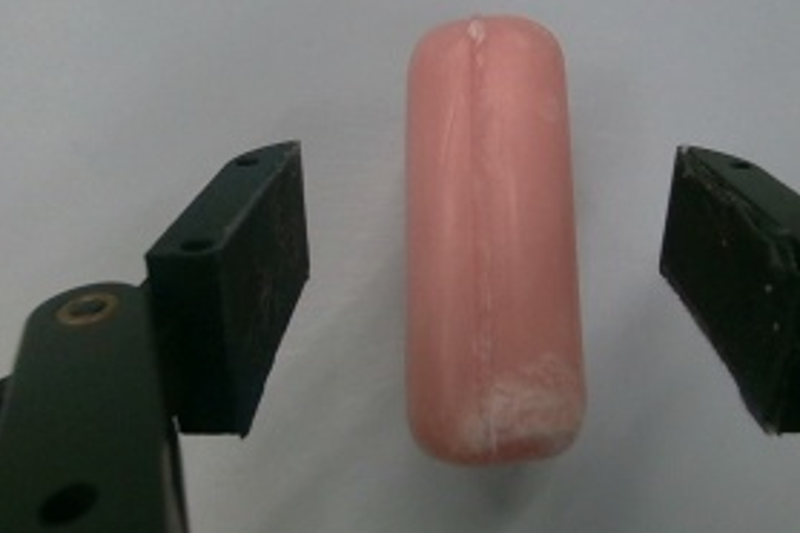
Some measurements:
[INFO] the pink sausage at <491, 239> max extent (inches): 3.0
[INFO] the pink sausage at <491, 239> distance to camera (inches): 4.0
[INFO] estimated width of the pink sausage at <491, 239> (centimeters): 2.8
